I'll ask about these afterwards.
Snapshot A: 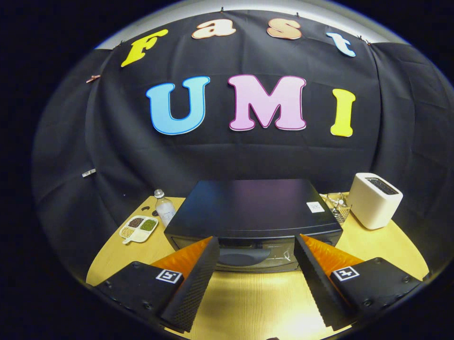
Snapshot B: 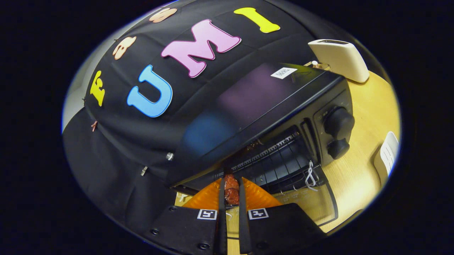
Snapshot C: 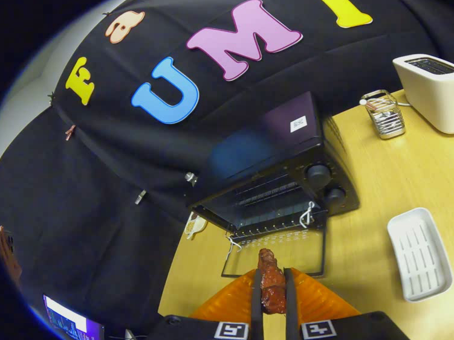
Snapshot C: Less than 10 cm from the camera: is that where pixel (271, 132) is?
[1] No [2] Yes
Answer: 1
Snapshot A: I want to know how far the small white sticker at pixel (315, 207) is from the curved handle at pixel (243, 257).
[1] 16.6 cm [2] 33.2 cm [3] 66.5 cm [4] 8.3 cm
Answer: 1
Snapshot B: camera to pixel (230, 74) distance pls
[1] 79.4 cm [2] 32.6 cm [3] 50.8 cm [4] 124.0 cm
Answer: 3
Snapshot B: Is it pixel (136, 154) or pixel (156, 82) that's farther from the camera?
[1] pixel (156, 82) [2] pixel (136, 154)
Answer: 2
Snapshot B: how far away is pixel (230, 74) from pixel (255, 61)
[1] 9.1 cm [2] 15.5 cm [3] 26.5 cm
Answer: 2
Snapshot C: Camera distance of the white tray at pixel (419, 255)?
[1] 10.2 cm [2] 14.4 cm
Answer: 2
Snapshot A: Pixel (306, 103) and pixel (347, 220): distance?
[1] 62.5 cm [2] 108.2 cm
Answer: 1
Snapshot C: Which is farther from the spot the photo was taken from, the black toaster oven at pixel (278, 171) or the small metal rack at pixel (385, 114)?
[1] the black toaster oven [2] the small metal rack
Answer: 2
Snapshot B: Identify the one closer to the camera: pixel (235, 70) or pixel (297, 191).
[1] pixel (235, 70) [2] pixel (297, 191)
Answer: 2
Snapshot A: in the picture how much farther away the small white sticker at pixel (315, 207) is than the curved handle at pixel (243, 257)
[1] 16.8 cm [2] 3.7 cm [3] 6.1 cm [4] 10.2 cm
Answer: 2
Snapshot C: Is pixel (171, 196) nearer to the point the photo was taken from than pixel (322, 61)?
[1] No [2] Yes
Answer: 1
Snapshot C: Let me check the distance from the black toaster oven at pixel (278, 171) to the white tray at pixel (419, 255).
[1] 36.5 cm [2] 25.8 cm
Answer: 2
